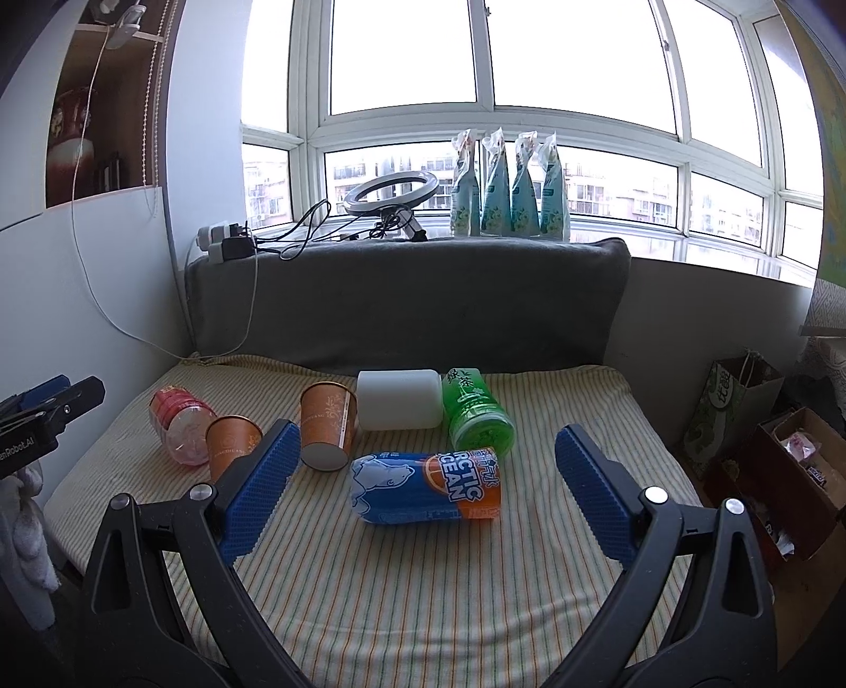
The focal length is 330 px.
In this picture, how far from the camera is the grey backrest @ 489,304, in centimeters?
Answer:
That's 50.2 centimeters.
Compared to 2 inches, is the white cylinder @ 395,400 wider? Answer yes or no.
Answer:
yes
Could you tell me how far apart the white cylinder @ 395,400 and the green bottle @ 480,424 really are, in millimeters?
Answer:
I'd say 103 millimeters.
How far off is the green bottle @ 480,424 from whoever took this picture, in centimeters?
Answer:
Looks like 30.4 centimeters.
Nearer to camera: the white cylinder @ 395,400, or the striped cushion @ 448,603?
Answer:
The striped cushion, I think.
